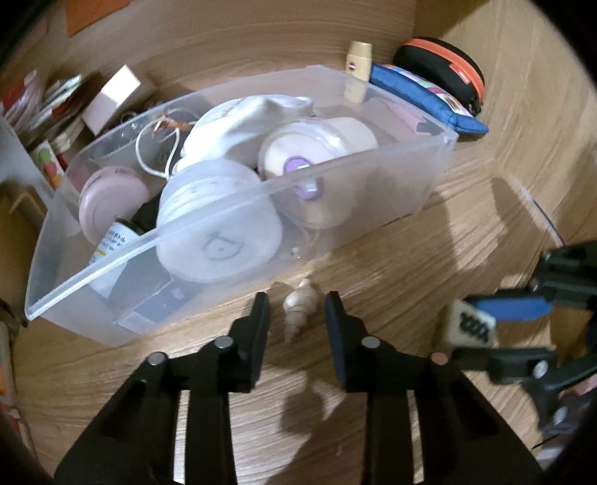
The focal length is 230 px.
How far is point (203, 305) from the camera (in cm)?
11.9
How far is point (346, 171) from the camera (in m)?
0.086
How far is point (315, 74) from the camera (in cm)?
18.7
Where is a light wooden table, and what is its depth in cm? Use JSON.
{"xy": [466, 243], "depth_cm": 15.1}
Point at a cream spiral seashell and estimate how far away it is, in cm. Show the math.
Pixel: (298, 309)
Edge pixels: (284, 299), (308, 320)
Size in pixels = sqrt((308 - 284)^2 + (320 - 299)^2) = 32 px
Actual size ≈ 1.7 cm
Distance = focal length * actual size / size in pixels = 230 * 1.7 / 32 = 12.2 cm
